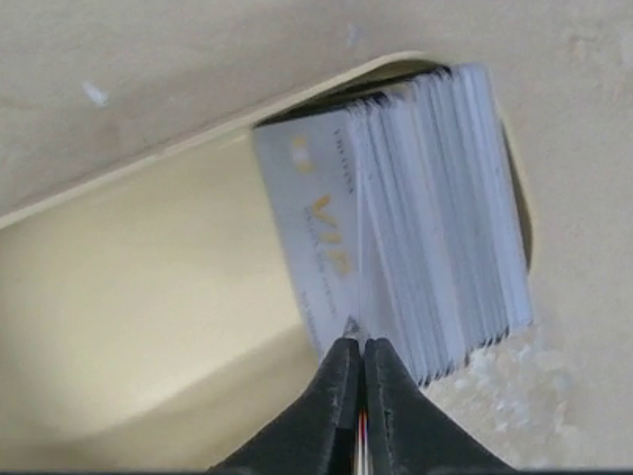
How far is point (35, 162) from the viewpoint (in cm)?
21.3

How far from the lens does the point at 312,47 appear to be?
0.241m

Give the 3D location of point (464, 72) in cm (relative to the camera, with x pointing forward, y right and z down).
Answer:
(19.8, 4.3, -4.8)

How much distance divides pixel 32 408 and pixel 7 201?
65 mm

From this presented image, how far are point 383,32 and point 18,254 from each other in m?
0.144

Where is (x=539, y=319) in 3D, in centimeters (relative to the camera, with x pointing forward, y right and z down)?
(29.1, 9.8, 3.6)

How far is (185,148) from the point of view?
0.229 metres

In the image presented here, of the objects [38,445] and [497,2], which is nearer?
[38,445]

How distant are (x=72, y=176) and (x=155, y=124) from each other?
30mm

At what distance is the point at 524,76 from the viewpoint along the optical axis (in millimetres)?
273

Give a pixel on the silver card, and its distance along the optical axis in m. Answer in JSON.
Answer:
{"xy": [307, 207], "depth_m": 0.213}

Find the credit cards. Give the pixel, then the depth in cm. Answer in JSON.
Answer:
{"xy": [444, 223], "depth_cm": 19.9}

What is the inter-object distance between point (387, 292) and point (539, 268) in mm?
119

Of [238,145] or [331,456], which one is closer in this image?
[331,456]

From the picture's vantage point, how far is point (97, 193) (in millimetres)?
220

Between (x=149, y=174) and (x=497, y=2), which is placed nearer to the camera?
(x=149, y=174)

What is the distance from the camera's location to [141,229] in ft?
0.742

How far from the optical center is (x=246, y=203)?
238 mm

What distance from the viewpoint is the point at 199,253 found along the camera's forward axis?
9.21 inches
